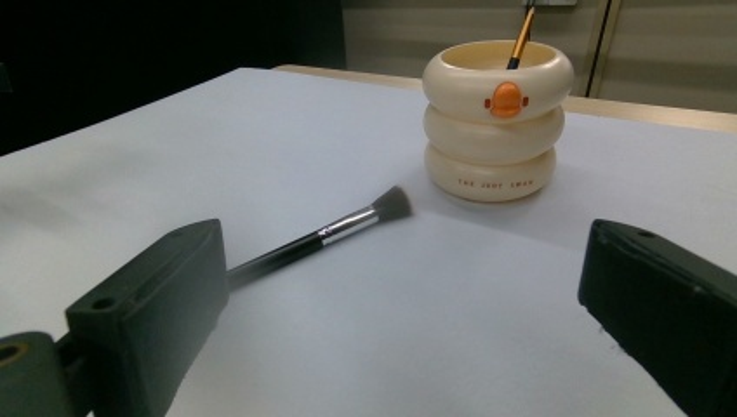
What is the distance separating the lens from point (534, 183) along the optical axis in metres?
0.27

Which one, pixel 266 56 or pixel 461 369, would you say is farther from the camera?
pixel 266 56

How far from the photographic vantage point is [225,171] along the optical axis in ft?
1.24

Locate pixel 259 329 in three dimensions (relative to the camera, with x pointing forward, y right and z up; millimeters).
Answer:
(218, -63, -70)

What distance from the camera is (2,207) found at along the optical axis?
14.35 inches

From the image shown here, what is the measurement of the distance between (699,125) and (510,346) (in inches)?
14.66

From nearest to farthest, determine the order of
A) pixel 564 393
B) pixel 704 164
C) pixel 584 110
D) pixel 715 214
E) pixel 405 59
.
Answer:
pixel 564 393, pixel 715 214, pixel 704 164, pixel 584 110, pixel 405 59

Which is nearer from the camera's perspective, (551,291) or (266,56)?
(551,291)

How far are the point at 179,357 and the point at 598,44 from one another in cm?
157.7

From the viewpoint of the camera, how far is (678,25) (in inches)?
45.26

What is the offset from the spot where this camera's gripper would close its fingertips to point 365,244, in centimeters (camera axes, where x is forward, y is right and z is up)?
(15.5, -1.0, -1.9)

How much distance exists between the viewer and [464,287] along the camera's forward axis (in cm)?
22.7

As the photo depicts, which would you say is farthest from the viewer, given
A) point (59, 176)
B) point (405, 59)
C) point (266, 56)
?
point (405, 59)

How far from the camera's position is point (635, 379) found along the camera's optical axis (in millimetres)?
172

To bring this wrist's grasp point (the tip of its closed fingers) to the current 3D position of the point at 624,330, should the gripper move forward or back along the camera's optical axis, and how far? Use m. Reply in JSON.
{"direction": "back", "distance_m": 0.037}

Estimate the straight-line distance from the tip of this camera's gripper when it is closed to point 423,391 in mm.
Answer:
106

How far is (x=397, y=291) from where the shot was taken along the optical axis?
23.0 centimetres

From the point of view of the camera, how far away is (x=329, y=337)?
20.8 cm

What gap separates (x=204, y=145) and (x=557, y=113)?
1.195 ft

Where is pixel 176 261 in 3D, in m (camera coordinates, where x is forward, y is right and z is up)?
(0.071, -0.036, -0.010)

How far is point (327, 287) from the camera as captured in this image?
238mm

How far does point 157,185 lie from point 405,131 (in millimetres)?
258

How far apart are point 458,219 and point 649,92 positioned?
139.8 centimetres

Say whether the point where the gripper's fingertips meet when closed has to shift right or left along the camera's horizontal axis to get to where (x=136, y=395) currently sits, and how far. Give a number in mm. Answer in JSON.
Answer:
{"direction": "left", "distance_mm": 46}

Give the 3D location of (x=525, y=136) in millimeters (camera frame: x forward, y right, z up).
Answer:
(251, 105, 47)

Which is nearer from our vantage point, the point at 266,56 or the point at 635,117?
the point at 635,117

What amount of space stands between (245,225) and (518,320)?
209 mm
